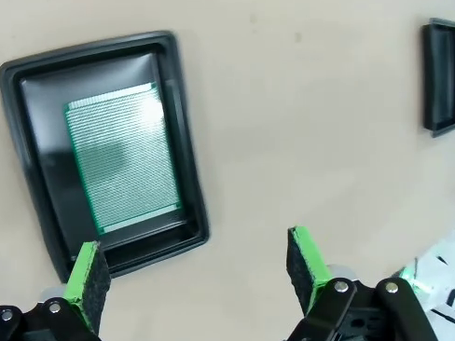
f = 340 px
Q: How wide should I open the fingers to get around the green board at (117, 128) (m)? Tell me briefly.
A: A gripper closing on the green board at (117, 128) needs an opening of about 0.080 m.
Q: depth from camera for the green board at (117, 128)
In m, please. Tell me briefly.
A: Relative to the camera, the green board at (117, 128) sits at a depth of 0.275 m.
